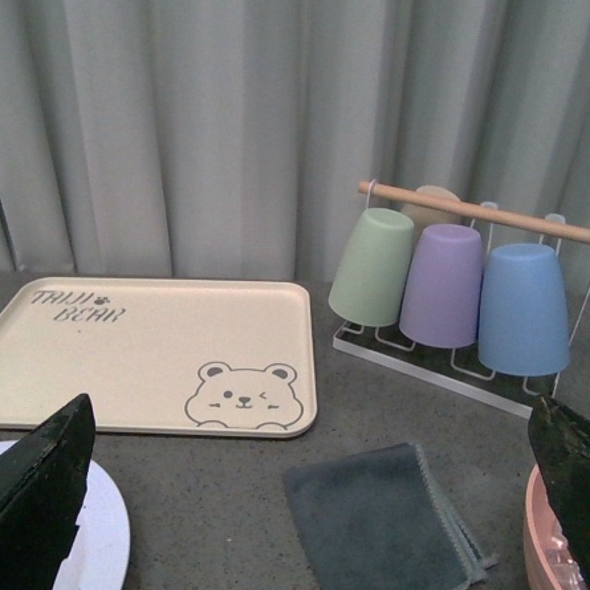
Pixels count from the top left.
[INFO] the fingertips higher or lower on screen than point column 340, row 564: higher
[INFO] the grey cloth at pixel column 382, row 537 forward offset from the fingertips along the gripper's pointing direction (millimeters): 168
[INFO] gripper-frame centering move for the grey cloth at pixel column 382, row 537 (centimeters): right: 8.3, down: 28.4
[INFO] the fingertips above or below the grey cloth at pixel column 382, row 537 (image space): above
